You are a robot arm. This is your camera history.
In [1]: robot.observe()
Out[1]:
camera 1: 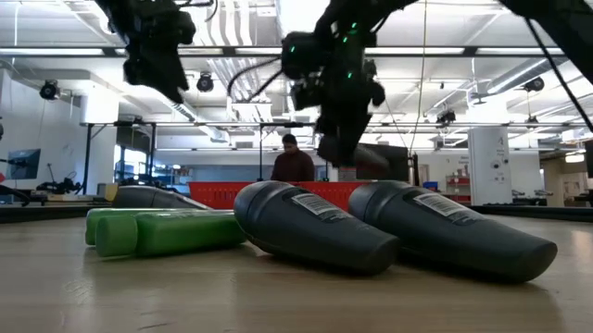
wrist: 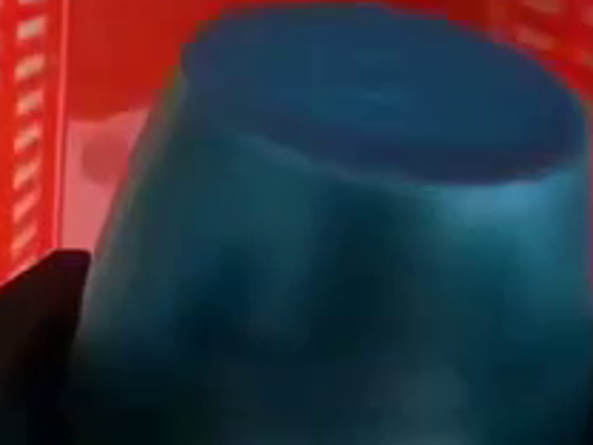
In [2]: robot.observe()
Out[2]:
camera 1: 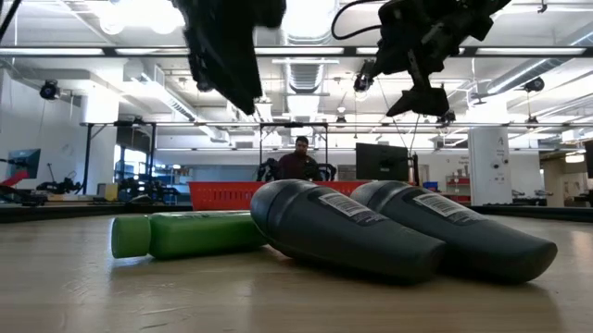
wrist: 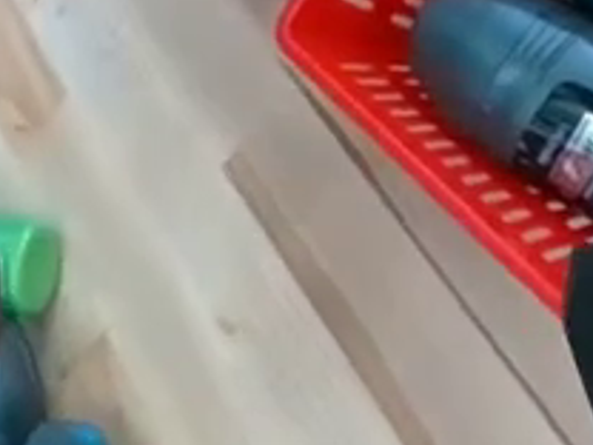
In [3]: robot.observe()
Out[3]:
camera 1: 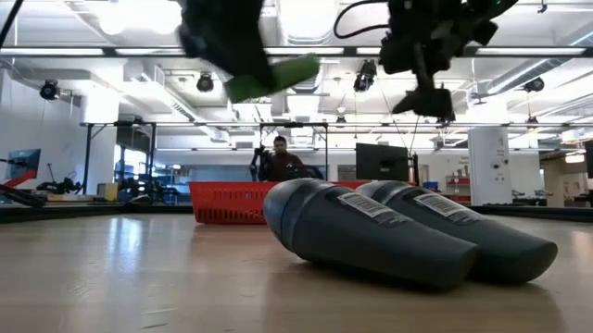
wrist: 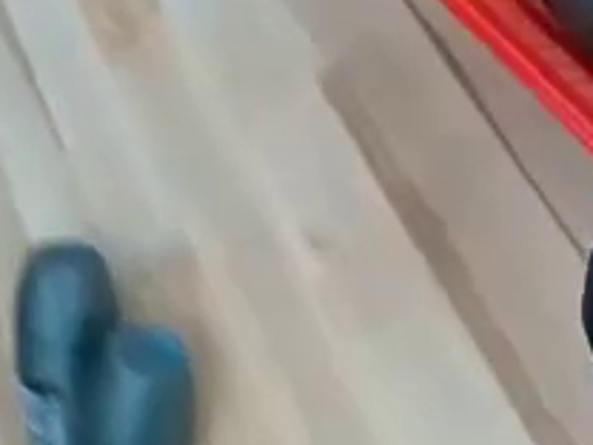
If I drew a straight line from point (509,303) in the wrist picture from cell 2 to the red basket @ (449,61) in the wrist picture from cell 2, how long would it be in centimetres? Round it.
The estimated distance from the red basket @ (449,61) in the wrist picture from cell 2 to point (509,303) in the wrist picture from cell 2 is 8 cm.
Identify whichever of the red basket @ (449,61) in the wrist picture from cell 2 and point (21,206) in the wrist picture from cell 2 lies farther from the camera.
Of the pair the red basket @ (449,61) in the wrist picture from cell 2 and point (21,206) in the wrist picture from cell 2, the one farther out is point (21,206) in the wrist picture from cell 2.
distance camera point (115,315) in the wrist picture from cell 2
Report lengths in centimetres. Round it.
The distance from the camera to point (115,315) in the wrist picture from cell 2 is 37 cm.
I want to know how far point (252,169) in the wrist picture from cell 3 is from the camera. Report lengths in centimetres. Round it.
Point (252,169) in the wrist picture from cell 3 has a depth from the camera of 36 cm.
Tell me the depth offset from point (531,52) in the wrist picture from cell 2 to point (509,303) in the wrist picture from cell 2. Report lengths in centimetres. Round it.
The extra depth of point (509,303) in the wrist picture from cell 2 over point (531,52) in the wrist picture from cell 2 is 5 cm.
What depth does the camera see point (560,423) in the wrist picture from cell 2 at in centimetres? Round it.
From the lens, point (560,423) in the wrist picture from cell 2 is about 28 cm away.
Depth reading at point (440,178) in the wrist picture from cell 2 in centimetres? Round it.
By my estimate, point (440,178) in the wrist picture from cell 2 is 24 cm from the camera.
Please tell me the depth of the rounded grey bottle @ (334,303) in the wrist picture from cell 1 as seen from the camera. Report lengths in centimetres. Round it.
The rounded grey bottle @ (334,303) in the wrist picture from cell 1 appears at a camera distance of 7 cm.
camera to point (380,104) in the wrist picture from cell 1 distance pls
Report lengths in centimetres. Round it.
The scene depth at point (380,104) in the wrist picture from cell 1 is 7 cm.
